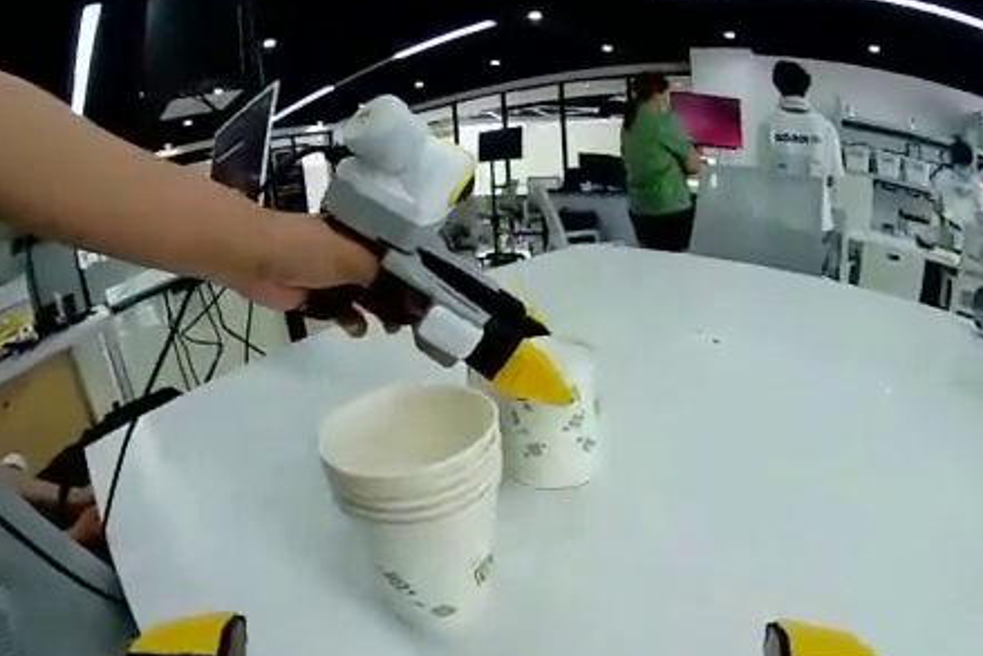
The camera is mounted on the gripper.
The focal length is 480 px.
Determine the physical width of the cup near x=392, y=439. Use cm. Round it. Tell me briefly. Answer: To fit around the cup near x=392, y=439, the fingers should spread 6 cm.
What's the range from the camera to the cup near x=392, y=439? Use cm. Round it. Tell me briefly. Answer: The camera is separated from the cup near x=392, y=439 by 21 cm.
